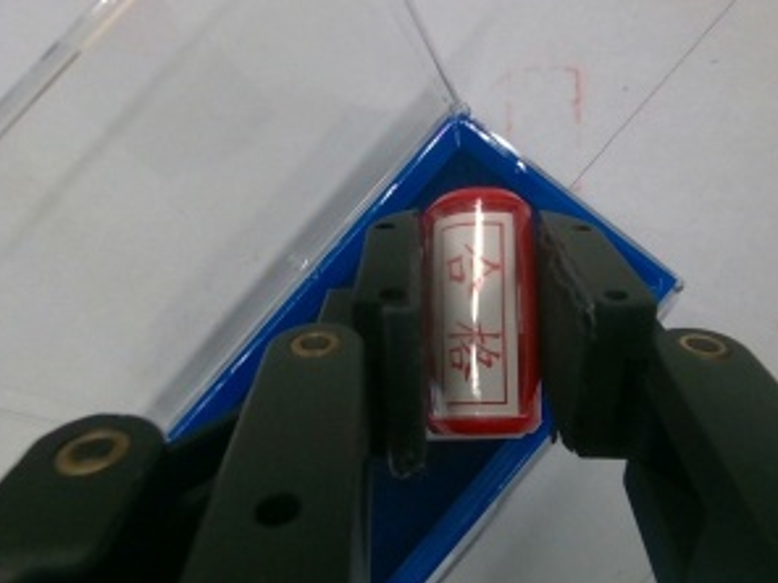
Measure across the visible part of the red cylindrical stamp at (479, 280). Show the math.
Actual size ≈ 4.3 cm
Opposite edges: (477, 189), (484, 433)
Size in the image = √((484 - 477)² + (433 - 189)²) = 244 px
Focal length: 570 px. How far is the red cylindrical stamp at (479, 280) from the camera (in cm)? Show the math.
Distance = focal length × actual size / size in the image = 570 × 4.3 / 244 = 10.0 cm
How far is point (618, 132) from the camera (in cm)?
18.3
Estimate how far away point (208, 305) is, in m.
0.186
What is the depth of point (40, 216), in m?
0.194
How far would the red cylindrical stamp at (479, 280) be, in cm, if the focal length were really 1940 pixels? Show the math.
Distance = focal length × actual size / size in the image = 1940 × 4.3 / 244 = 34.2 cm
